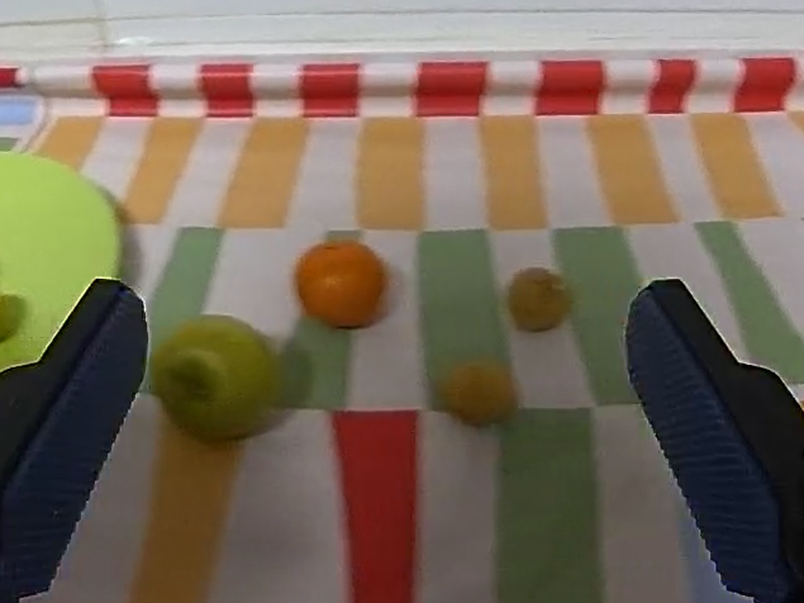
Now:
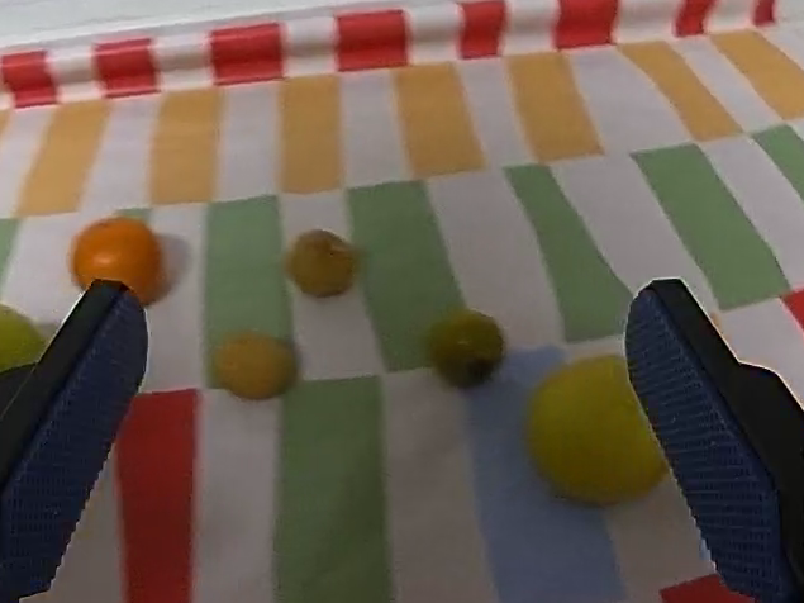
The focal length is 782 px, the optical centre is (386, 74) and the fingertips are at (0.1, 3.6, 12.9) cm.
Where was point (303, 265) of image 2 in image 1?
[523, 300]
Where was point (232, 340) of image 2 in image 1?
[459, 367]
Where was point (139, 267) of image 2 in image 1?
[366, 292]
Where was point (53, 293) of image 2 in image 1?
[272, 308]
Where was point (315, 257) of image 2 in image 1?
[537, 293]
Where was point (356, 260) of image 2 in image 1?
[568, 298]
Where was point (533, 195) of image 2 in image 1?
[721, 250]
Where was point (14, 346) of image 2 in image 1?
[253, 361]
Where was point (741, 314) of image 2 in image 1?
out of view
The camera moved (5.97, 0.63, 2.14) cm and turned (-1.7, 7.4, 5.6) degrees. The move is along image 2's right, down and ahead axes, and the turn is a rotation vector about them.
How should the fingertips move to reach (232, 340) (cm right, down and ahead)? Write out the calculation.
Same point in image 1: (459, 367)
Lens distortion: too large to triangulate
Depth ≈ 27.4 cm
Right of the camera ≈ -5.7 cm
Down from the camera ≈ 9.8 cm
From the fingertips = (right, down, depth) − fingertips = (-5.7, 9.8, 27.4) − (0.1, 3.6, 12.9) = (-5.8, 6.2, 14.5) cm
If I closed now, would that point be between the fingertips? no
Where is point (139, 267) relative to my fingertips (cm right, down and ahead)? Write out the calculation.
Same point in image 1: (366, 292)
Lens distortion: too large to triangulate
Depth ≈ 30.4 cm
Right of the camera ≈ -10.2 cm
Down from the camera ≈ 8.0 cm
From the fingertips = (right, down, depth) − fingertips = (-10.2, 8.0, 30.4) − (0.1, 3.6, 12.9) = (-10.3, 4.4, 17.5) cm
If I closed now, would that point be between the fingertips? no
